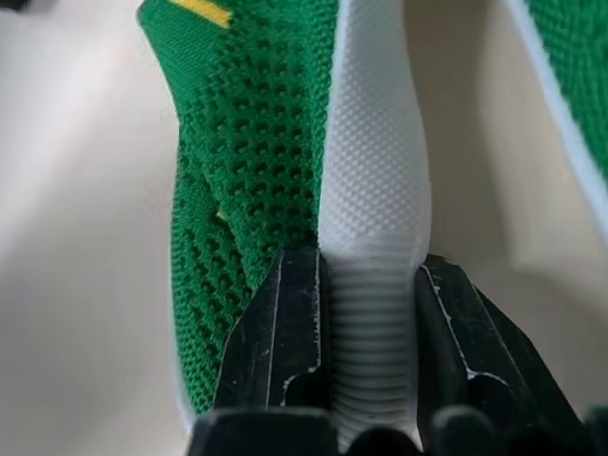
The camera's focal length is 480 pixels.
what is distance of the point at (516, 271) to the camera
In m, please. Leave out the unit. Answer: 0.091
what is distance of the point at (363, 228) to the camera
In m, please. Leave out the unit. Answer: 0.086
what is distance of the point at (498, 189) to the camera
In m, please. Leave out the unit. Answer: 0.095
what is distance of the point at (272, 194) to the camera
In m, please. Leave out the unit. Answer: 0.102
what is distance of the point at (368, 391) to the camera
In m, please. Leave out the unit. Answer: 0.079
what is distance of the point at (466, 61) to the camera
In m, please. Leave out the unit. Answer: 0.100
